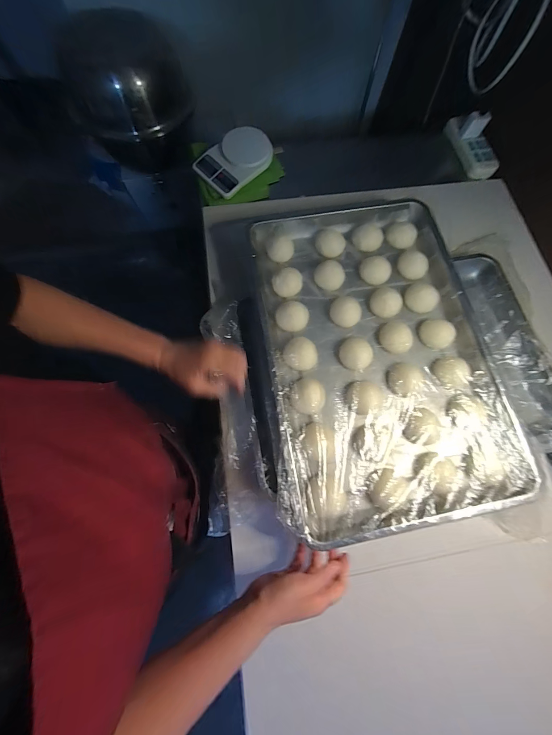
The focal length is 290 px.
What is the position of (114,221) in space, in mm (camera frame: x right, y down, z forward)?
(-912, -846, 1574)

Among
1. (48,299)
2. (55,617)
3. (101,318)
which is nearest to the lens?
(55,617)

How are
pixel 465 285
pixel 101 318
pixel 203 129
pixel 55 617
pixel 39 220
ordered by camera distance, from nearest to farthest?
pixel 55 617 → pixel 101 318 → pixel 465 285 → pixel 203 129 → pixel 39 220

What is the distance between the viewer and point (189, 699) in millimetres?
328

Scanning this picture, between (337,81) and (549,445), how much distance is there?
159.6 centimetres

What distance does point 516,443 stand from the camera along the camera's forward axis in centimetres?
46.8

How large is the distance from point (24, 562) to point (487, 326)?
746 mm

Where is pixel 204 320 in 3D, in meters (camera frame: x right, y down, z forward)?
(-0.141, -0.102, 0.571)

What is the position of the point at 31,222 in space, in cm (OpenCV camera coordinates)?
(-140.4, -85.5, 161.2)

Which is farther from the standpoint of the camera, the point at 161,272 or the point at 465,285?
the point at 161,272

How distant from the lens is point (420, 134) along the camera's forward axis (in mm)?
782

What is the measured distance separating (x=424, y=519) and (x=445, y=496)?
0.048 meters

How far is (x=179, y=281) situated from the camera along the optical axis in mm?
1710

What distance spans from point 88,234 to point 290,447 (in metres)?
1.846

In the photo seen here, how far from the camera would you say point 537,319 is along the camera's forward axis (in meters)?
0.593

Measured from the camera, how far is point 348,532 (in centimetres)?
44.4

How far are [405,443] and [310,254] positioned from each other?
41.5 cm

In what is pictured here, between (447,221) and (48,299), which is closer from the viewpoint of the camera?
(48,299)

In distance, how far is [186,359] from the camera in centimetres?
43.1

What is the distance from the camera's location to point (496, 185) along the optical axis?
2.337ft

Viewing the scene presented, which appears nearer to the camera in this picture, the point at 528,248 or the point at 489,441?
the point at 489,441

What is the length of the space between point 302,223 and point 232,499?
1.832ft

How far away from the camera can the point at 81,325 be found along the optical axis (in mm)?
388
